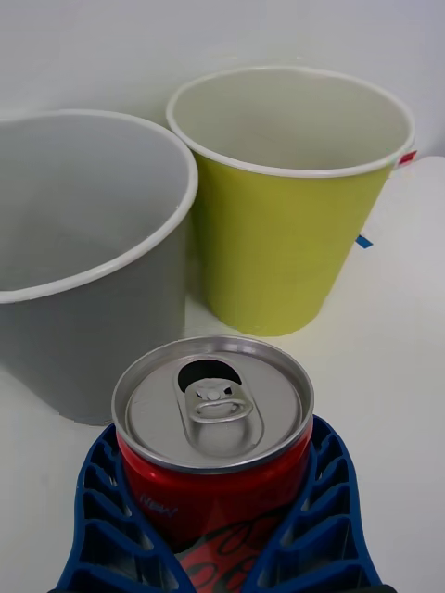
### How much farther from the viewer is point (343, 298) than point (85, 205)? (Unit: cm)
12.1 centimetres

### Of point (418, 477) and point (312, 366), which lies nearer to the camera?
point (418, 477)

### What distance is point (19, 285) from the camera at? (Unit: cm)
35.8 centimetres

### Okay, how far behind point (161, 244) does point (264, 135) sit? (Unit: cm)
20.4 centimetres

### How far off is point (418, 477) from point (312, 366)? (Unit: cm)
14.1 centimetres

